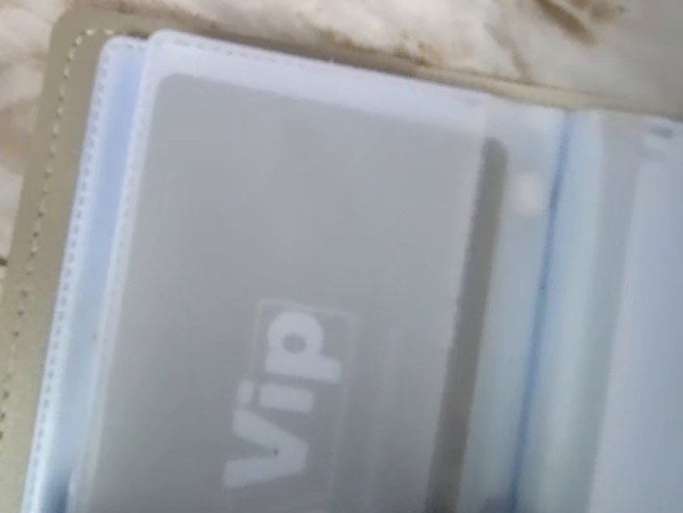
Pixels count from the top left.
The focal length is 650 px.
camera to the spot at [450, 241] distance pls -> approx. 9.5 centimetres
Judge whether the spot at [338, 483] lies more than 4 centimetres away from the camera. Reply YES or NO. -> YES
Under 5 centimetres from the camera, the spot at [349, 40]? Reply YES or NO. -> NO
What distance is the spot at [142, 29] from the camera at? -> approx. 10.3 centimetres
